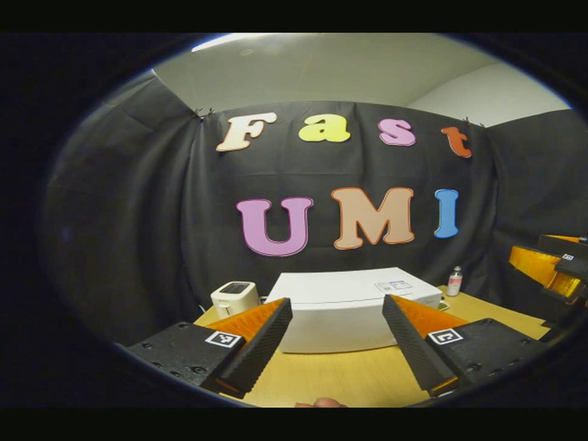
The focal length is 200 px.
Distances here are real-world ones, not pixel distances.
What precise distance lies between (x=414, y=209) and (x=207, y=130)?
1.063 m

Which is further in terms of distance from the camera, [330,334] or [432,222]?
[432,222]

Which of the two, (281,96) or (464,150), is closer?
(464,150)

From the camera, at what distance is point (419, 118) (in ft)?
2.298

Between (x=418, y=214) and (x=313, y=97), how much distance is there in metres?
1.675

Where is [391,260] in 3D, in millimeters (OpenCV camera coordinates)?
(401, 190, 728)

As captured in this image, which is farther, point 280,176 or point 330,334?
point 280,176

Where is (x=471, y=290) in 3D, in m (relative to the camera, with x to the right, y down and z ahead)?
(0.768, 0.361, 0.541)

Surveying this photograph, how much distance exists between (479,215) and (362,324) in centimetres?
78.1

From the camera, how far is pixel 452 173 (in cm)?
65.5

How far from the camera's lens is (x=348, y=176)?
2.450 ft

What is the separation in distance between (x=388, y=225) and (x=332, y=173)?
332mm

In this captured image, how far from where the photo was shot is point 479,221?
1.919 ft

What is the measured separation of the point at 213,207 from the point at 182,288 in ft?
1.505

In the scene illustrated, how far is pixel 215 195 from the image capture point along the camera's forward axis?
0.809 metres

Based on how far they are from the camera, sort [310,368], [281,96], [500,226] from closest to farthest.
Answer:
[310,368] → [500,226] → [281,96]

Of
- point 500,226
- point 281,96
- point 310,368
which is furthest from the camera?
point 281,96

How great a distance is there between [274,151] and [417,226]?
706mm

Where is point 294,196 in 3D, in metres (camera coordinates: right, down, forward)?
(0.002, -0.109, 0.772)

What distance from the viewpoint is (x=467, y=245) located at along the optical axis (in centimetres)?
59.7

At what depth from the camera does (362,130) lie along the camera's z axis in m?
0.737

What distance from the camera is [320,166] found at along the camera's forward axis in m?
0.760

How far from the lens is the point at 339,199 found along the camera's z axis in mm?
748
